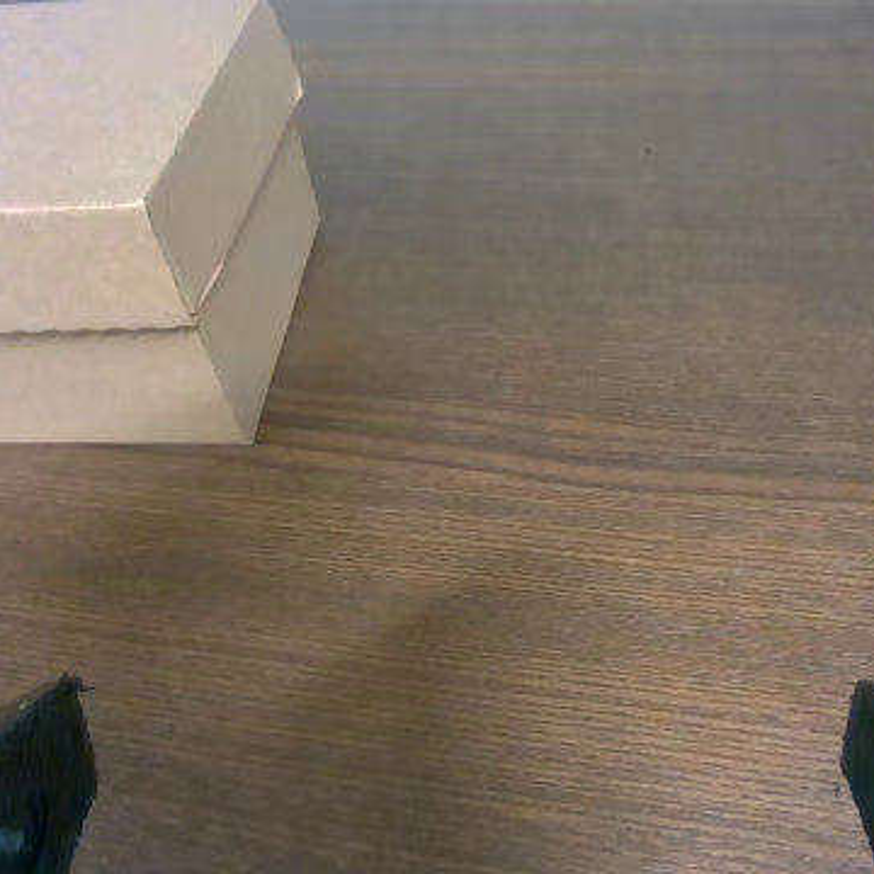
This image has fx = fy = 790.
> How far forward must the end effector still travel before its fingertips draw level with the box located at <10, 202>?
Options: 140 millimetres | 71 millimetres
140 millimetres
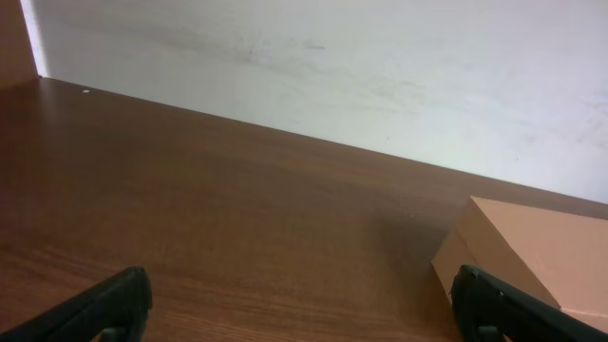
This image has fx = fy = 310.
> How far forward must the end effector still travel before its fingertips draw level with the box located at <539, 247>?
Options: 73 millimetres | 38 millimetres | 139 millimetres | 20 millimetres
139 millimetres
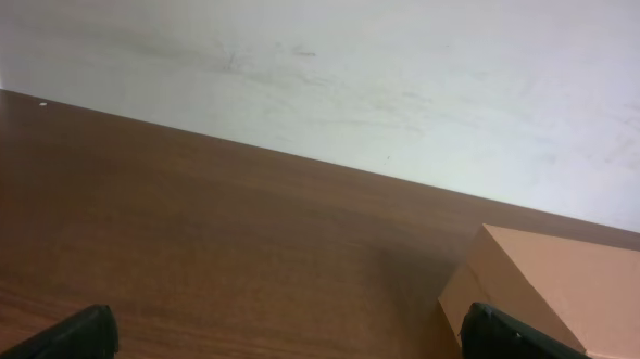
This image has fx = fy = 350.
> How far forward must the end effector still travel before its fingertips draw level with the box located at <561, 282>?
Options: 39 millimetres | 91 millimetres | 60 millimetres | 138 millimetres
138 millimetres
